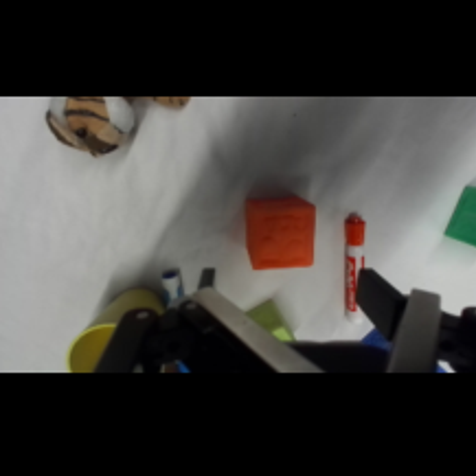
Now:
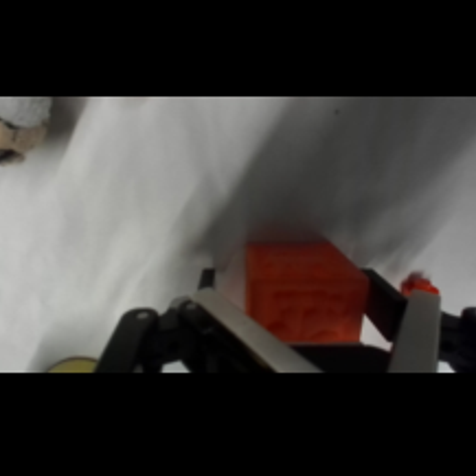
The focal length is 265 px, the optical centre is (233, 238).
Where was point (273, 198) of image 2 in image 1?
[259, 169]
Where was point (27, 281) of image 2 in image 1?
[103, 234]
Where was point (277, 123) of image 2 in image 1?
[259, 124]
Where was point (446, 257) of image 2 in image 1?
[368, 201]
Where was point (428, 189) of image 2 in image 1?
[352, 159]
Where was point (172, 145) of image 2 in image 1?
[196, 140]
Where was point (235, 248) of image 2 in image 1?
[238, 203]
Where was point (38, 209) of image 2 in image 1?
[112, 185]
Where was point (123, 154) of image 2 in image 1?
[167, 147]
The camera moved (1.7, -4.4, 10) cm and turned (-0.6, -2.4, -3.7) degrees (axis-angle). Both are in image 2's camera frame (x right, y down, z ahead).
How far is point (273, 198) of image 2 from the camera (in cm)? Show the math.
Same point in image 1: (259, 169)
Lens distortion: small
With the camera's turn undone = (259, 169) rotated by (0.6, 2.4, 3.7) degrees = (275, 168)
Shift in y = 168 - 198 = -30 px
Pixels from centre = 168 - 238 = -70 px
Depth = (focal length * move down - pixels from centre * move ahead) / shift = (265 * (-4.4) - (-70) * 10) / (-30) = (-1166 - (-700)) / (-30) = -466 / (-30) = 15.5 cm
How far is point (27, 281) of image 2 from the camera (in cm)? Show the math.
Same point in image 1: (103, 234)
Lens distortion: small
With the camera's turn undone = (103, 234) rotated by (0.6, 2.4, 3.7) degrees = (117, 223)
Shift in x = 117 - 27 = 90 px
Pixels from centre = 117 - 233 = -116 px
Depth = (focal length * move right - pixels from centre * move ahead) / shift = (265 * 1.7 - (-116) * 10) / 90 = (450.5 - (-1160)) / 90 = 1610.5 / 90 = 17.9 cm
